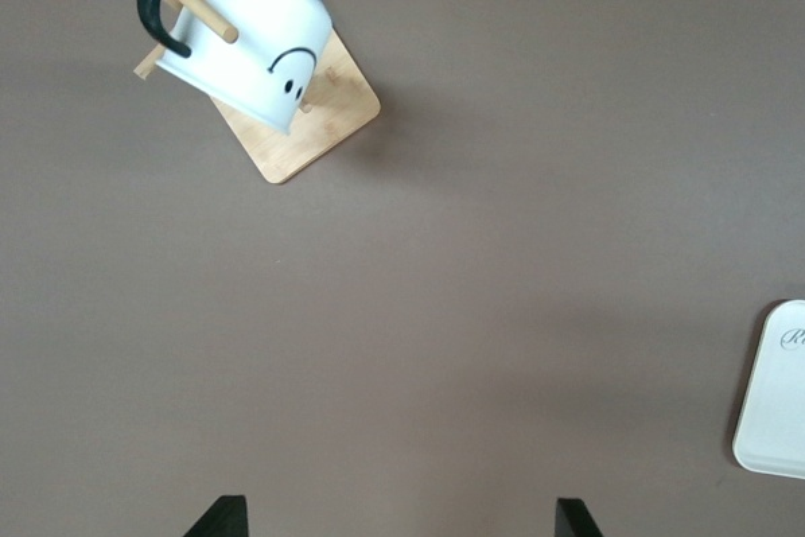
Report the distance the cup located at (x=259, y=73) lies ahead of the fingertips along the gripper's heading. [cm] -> about 19 cm
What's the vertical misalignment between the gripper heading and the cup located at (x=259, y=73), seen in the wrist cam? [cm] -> 21 cm up
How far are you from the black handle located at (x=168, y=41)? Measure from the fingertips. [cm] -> about 31 cm
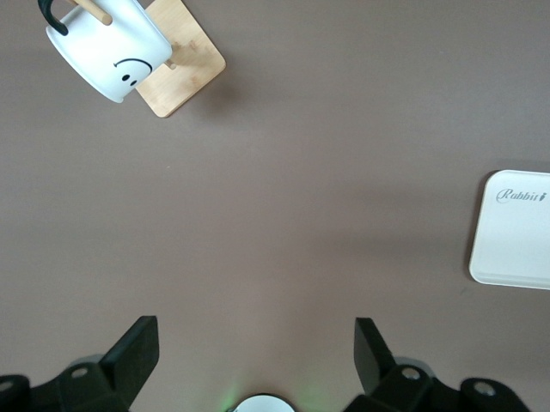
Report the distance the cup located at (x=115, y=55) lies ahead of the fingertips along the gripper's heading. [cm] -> about 19 cm
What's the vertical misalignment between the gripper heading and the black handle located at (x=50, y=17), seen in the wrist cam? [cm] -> 23 cm up
